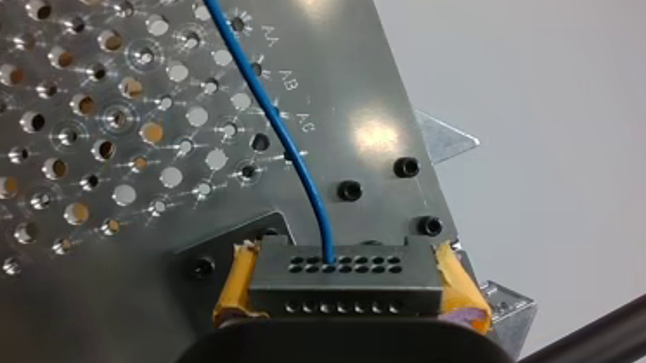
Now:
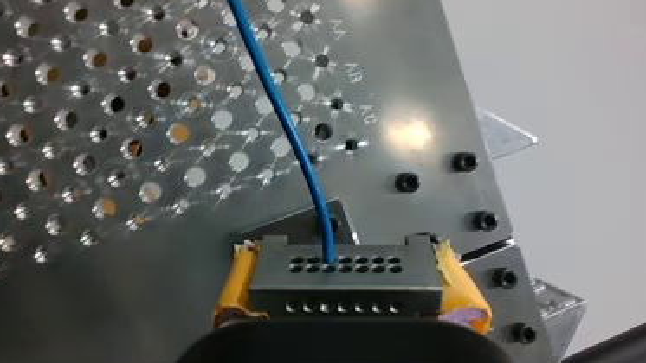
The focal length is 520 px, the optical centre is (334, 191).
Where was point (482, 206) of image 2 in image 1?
[426, 211]
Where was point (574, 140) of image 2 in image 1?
[516, 142]
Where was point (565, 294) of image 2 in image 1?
[517, 296]
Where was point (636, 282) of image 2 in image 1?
[585, 280]
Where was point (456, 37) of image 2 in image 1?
[394, 41]
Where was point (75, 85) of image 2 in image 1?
out of view
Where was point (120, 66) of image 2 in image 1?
[37, 80]
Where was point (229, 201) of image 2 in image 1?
[162, 218]
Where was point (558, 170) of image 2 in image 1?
[502, 171]
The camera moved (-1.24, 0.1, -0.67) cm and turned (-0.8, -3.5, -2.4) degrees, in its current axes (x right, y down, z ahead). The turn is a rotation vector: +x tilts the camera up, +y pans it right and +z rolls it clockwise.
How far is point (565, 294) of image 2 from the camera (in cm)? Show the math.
Match in image 1: (517, 296)
Lens distortion: small
Corrected for the turn = (517, 296) rotated by (0.8, 3.5, 2.4) degrees = (548, 299)
Disparity in x = 548 - 565 = -17 px
Pixels from centre = 548 - 334 = 214 px
Depth = (focal length * move right - pixels from centre * move ahead) / disparity = (520 * (-1.24) - 214 * (-0.67)) / (-17) = (-644.8 - (-143.38)) / (-17) = -501.42 / (-17) = 29.5 cm
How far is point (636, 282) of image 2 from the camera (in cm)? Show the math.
Match in image 1: (585, 280)
Lens distortion: small
Corrected for the turn = (585, 280) rotated by (0.8, 3.5, 2.4) degrees = (621, 287)
Disparity in x = 621 - 636 = -15 px
Pixels from centre = 621 - 334 = 287 px
Depth = (focal length * move right - pixels from centre * move ahead) / disparity = (520 * (-1.24) - 287 * (-0.67)) / (-15) = (-644.8 - (-192.29)) / (-15) = -452.51 / (-15) = 30.2 cm
